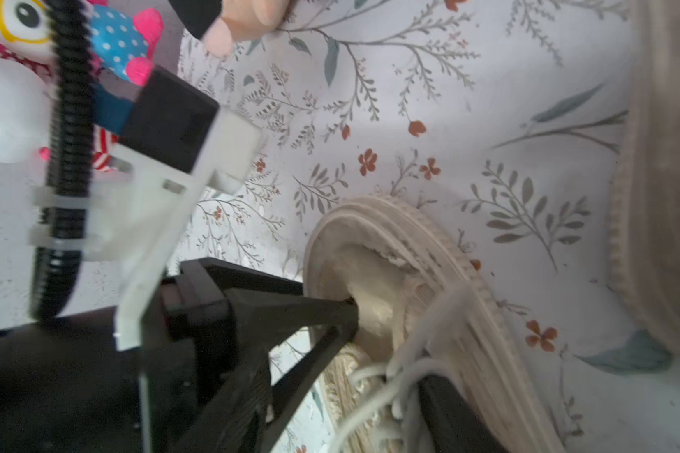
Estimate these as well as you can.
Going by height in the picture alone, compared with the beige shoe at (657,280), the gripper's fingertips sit lower.
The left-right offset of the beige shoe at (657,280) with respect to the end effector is 3.6 inches right.
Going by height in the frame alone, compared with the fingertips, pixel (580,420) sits lower.
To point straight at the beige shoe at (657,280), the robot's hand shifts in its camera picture up.
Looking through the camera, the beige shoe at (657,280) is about 3.1 inches away.
